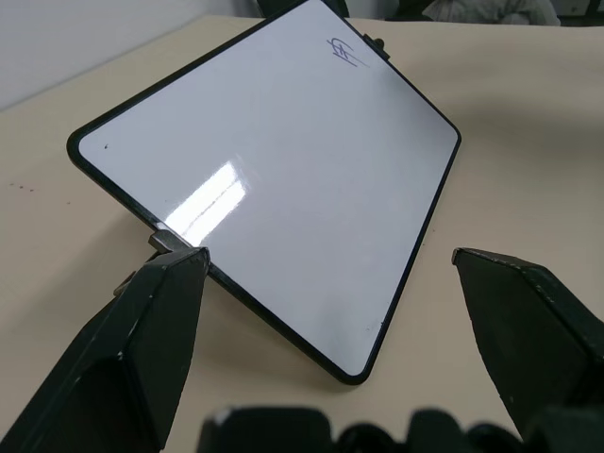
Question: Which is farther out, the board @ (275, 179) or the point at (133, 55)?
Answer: the point at (133, 55)

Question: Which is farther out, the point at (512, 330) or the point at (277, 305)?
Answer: the point at (277, 305)

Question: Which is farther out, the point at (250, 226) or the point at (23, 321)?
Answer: the point at (23, 321)

